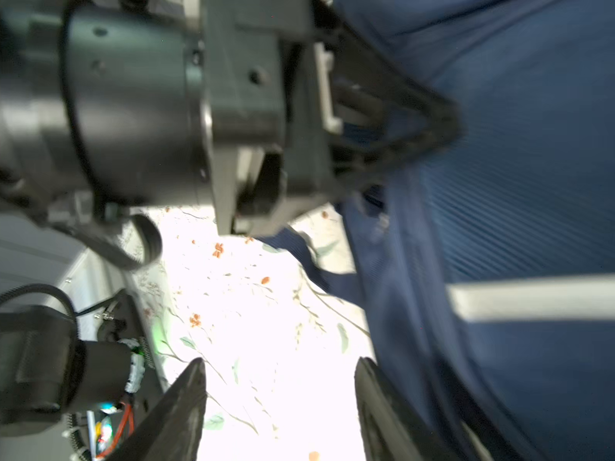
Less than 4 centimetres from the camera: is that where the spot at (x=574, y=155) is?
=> No.
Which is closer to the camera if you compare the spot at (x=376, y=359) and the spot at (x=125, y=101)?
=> spot at (x=125, y=101)
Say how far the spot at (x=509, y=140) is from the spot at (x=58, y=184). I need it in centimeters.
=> 14.9
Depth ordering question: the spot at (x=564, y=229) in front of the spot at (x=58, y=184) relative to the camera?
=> No.
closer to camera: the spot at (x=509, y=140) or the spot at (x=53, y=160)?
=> spot at (x=53, y=160)
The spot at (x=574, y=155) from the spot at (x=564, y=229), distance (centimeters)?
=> 2.5
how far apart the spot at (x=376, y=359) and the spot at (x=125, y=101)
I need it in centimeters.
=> 19.7
